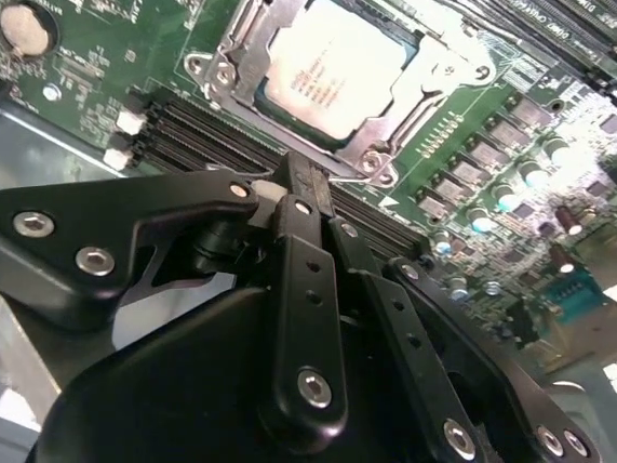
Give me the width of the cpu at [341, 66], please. It's about 49 mm across.
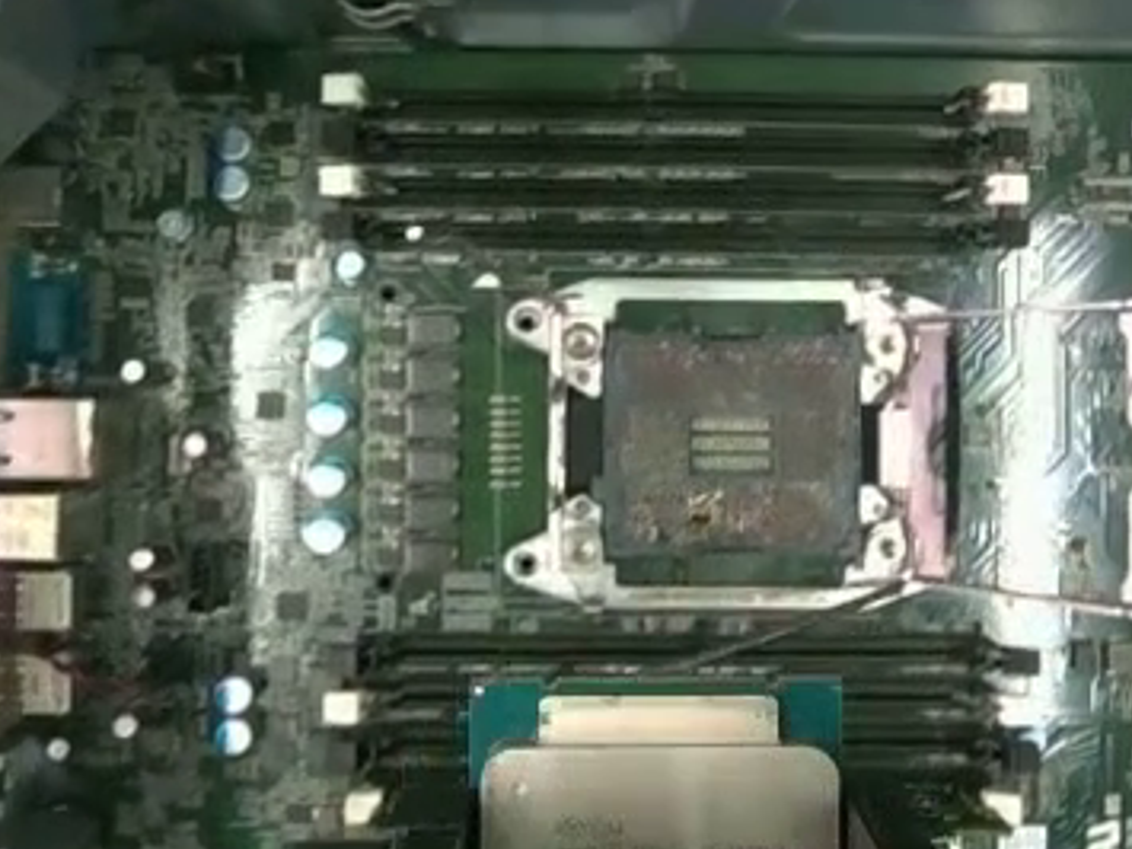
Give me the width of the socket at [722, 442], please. It's about 90 mm across.
